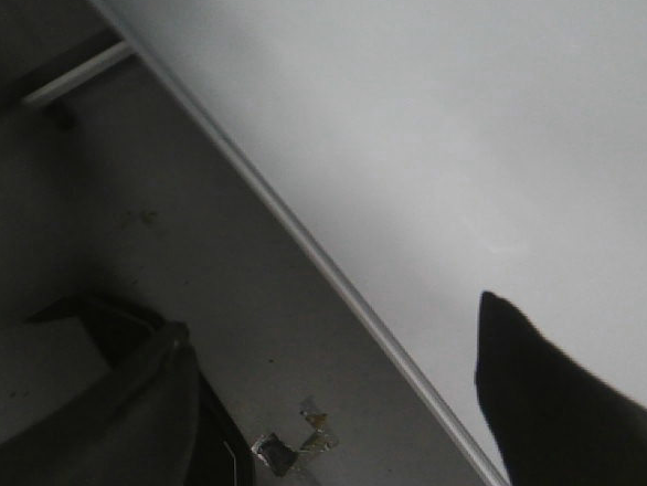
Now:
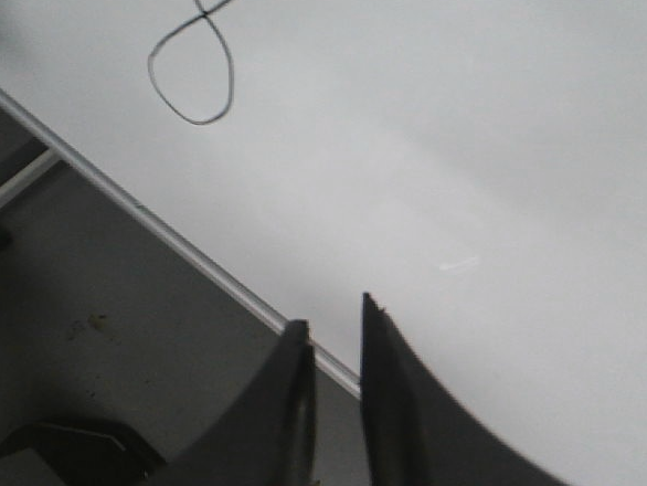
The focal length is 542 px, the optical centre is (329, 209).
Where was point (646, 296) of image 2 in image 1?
out of view
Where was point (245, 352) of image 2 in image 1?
[281, 274]
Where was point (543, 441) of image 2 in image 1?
hidden
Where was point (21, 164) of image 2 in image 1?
[96, 49]
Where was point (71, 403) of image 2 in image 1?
[114, 287]
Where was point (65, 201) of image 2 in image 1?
[133, 94]
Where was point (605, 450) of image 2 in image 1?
out of view
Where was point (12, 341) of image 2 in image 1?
[68, 219]
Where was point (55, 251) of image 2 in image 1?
[117, 141]
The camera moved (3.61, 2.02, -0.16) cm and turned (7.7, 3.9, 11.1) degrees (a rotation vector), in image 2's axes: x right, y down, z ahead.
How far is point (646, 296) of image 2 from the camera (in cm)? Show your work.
Same point in image 1: out of view, so can't triangulate
Depth ≈ 27.7 cm
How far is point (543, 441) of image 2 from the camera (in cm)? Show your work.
Same point in image 1: hidden, so can't triangulate
Depth ≈ 34.1 cm
